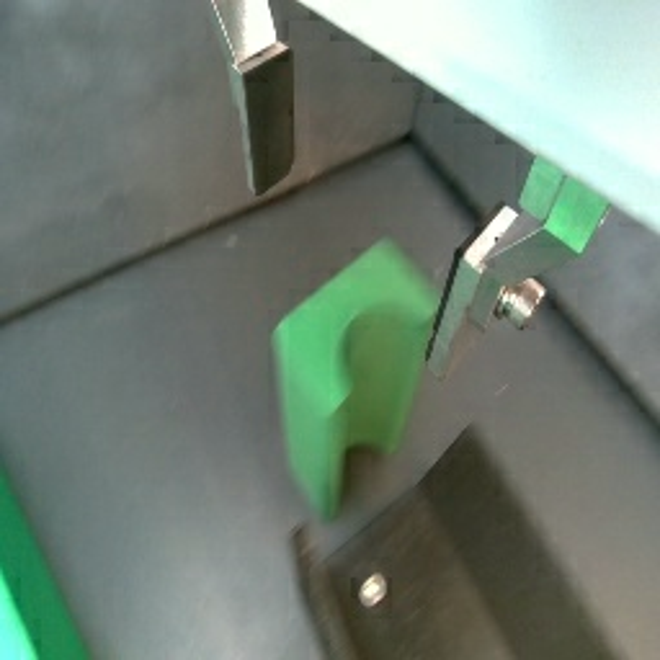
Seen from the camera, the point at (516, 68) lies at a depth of 6.4cm.
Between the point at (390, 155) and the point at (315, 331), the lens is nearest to the point at (315, 331).
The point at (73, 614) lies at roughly 20.1cm from the camera.
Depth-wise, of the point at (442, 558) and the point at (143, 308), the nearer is the point at (442, 558).
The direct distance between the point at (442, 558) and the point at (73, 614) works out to 18.9cm.
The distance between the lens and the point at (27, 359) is 26.8cm.
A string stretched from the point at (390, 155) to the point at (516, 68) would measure 31.9cm.
